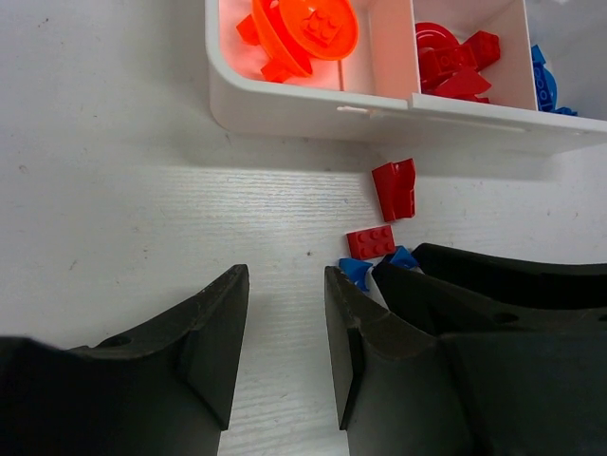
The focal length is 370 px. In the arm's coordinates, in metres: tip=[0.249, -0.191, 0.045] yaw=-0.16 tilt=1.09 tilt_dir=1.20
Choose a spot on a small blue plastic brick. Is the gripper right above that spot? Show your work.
Small blue plastic brick: pixel (355, 268)
Spot straight below the gripper: (264, 278)
Error right in the image ≈ 0.048 m
Error up in the image ≈ 0.006 m
Image right, in the arm's axes = (cos(yaw), sin(yaw)) = (cos(-0.16), sin(-0.16)) = (0.987, -0.159)
Image up, in the arm's axes = (-sin(yaw), cos(yaw)) = (0.159, 0.987)
Move = error right * image right + error up * image up = 0.048 * (0.987, -0.159) + 0.006 * (0.159, 0.987) = (0.048, -0.002) m
Goal = tip + move = (0.249, -0.191) + (0.048, -0.002) = (0.297, -0.193) m
Length of the move = sqrt(0.048^2 + (-0.002)^2) = 0.048 m
Lined up (within 0.02 m)? 0.048 >= 0.02, so no
